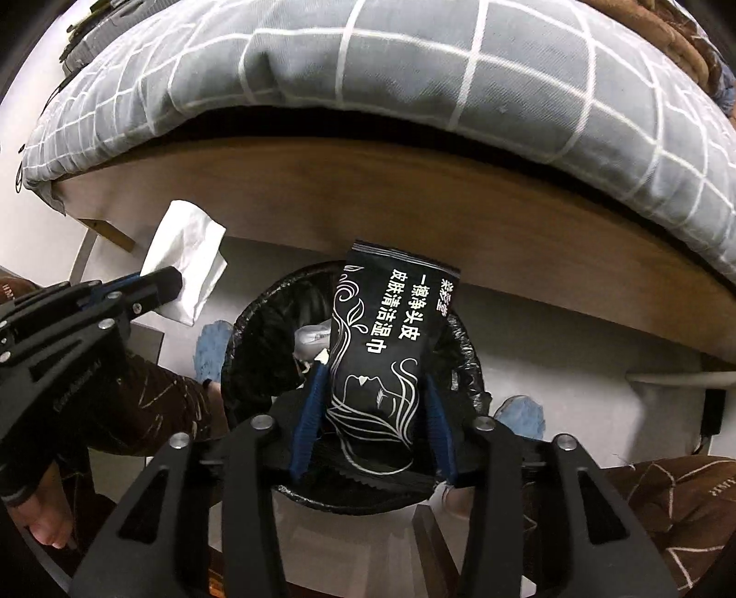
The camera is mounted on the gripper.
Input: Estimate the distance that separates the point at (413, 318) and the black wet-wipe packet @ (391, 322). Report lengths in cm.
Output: ~1.0 centimeters.
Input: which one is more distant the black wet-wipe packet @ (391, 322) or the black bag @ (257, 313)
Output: The black bag.
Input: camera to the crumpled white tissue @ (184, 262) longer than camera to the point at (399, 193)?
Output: No.
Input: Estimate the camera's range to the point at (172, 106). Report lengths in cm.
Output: ~9.7 centimeters.
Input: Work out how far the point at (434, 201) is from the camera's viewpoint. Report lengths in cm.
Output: ~18.2 centimeters.
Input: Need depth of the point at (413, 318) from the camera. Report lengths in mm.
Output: ~124 millimeters.
